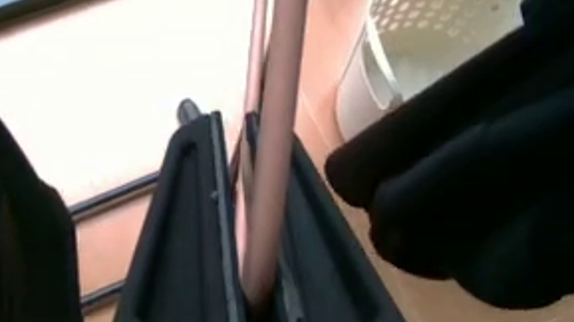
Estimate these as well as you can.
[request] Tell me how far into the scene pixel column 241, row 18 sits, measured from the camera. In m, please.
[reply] 1.37
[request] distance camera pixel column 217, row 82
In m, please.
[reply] 1.30
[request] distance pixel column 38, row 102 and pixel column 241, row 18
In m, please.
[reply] 0.45
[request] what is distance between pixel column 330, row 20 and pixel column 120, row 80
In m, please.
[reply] 0.46
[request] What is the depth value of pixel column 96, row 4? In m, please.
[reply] 1.30
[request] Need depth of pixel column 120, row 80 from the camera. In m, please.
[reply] 1.26
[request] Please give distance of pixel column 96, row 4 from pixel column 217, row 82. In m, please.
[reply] 0.30
